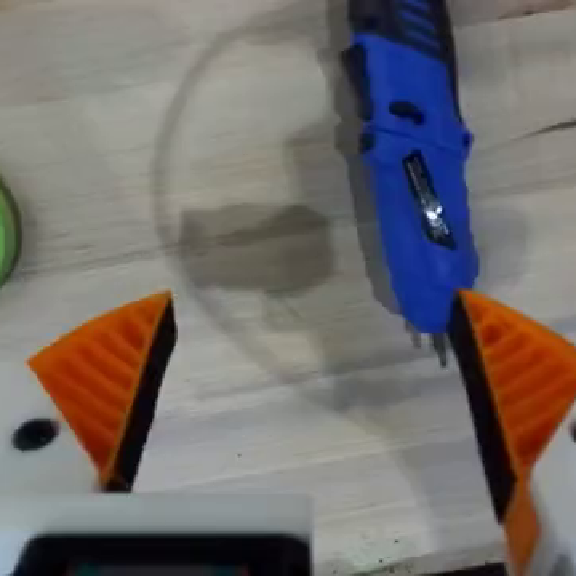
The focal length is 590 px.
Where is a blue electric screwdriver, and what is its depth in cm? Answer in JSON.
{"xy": [400, 55], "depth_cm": 26.9}
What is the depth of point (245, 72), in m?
0.30
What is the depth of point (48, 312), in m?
0.33
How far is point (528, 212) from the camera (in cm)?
32.9
